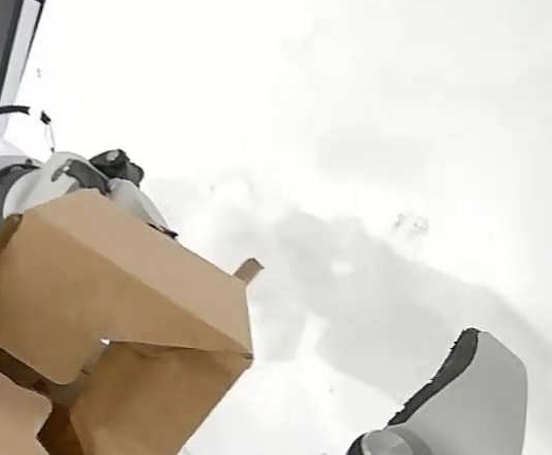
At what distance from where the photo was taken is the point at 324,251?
0.43 metres

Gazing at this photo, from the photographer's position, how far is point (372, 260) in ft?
1.36

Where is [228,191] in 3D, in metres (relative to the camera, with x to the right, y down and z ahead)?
(-0.050, -0.033, 0.492)

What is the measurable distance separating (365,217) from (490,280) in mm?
101

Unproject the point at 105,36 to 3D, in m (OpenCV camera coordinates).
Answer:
(-0.212, -0.237, 0.613)

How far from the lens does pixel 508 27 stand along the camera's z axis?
1.285ft

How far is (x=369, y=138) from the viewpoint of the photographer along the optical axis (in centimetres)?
43.0

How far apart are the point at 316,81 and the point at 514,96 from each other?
0.493 feet

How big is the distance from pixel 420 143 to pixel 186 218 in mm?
227

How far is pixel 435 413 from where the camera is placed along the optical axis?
9.3cm

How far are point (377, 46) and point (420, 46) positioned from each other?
0.110 ft

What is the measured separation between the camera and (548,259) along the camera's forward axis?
0.36 m

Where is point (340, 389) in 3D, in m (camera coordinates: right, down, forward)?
(0.050, 0.132, 0.410)

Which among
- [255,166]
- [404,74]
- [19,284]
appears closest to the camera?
[19,284]

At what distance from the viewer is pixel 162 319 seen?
145mm

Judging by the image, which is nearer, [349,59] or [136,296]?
[136,296]

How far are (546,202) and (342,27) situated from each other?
0.693 feet

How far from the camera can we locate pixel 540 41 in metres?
0.38

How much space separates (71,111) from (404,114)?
42.6 centimetres

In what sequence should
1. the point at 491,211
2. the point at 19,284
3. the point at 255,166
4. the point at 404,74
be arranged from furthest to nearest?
the point at 255,166 > the point at 404,74 > the point at 491,211 > the point at 19,284

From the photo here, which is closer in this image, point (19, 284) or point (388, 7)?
point (19, 284)

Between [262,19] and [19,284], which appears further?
[262,19]

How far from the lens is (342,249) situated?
0.43 meters
